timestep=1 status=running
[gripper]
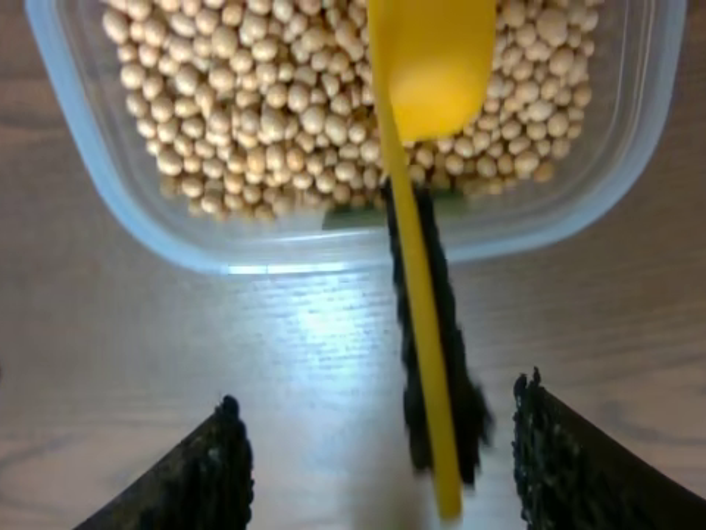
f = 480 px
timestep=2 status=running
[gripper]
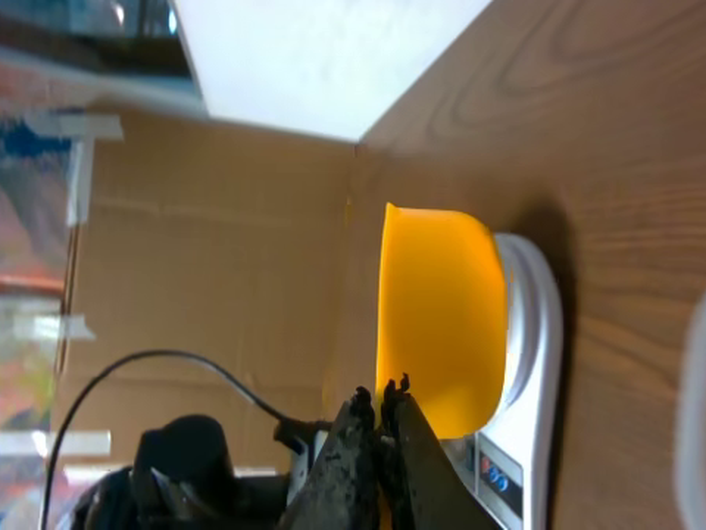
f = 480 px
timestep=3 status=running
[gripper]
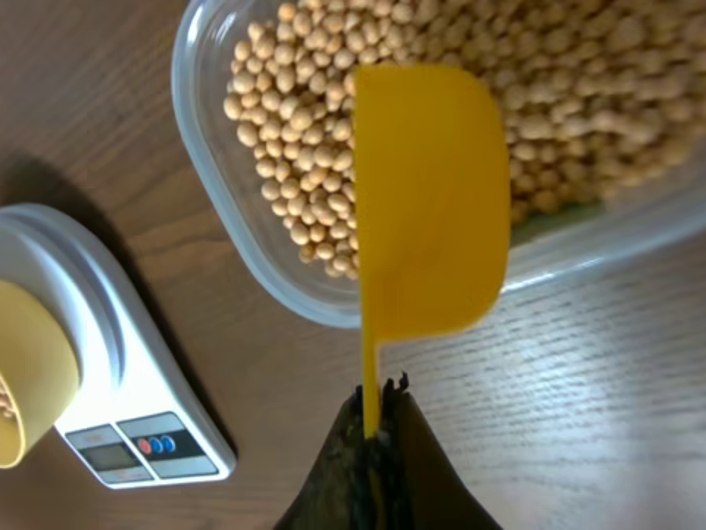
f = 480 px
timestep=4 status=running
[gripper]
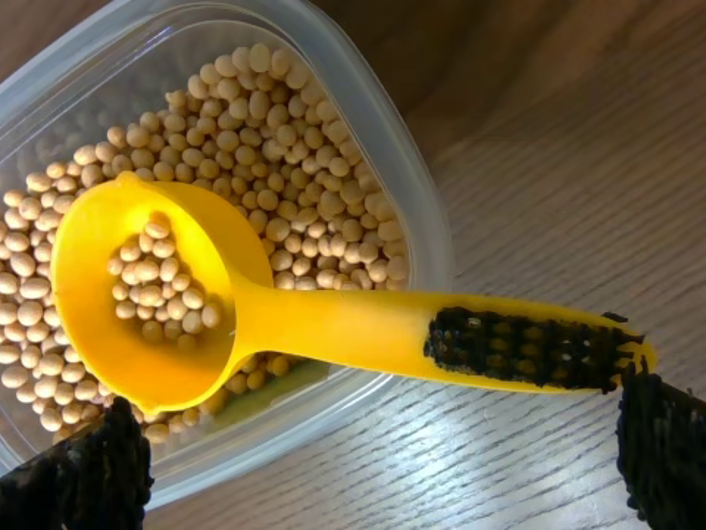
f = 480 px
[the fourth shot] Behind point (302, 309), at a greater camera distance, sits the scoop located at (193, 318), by 3.2 cm.
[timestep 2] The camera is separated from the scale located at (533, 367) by 32.4 cm.
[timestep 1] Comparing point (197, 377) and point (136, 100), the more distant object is point (197, 377).
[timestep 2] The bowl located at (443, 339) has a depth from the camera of 11.0 cm.
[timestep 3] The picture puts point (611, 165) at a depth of 13.1 cm.
